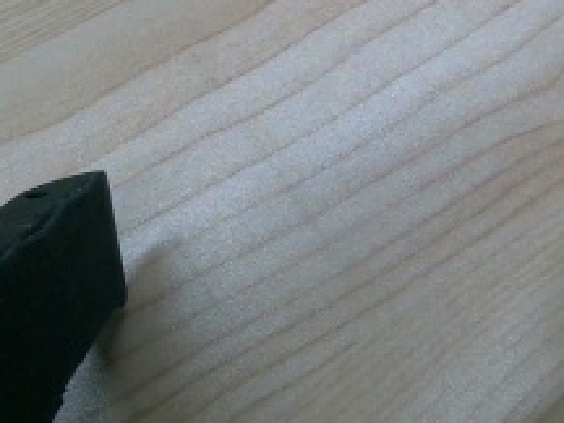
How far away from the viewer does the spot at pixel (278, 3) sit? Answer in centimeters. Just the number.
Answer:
12.6
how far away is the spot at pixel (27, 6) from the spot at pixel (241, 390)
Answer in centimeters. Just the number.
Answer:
9.6
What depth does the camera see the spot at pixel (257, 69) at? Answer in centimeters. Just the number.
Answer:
11.9
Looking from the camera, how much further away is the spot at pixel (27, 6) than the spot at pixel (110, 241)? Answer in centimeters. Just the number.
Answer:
4.4
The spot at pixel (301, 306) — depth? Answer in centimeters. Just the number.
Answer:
9.9
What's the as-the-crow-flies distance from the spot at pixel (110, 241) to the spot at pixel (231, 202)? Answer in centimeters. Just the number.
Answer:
2.7
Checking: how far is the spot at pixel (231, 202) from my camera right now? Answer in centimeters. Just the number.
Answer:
10.8
